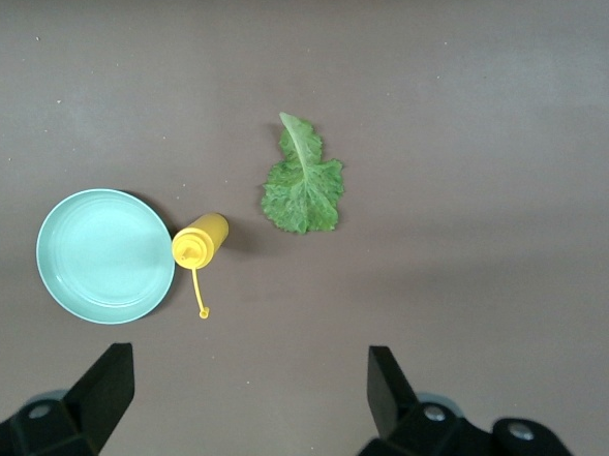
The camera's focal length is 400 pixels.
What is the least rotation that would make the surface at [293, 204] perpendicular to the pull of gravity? 14°
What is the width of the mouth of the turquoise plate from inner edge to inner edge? 185 mm
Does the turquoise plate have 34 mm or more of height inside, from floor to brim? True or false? false
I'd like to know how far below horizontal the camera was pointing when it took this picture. 79°
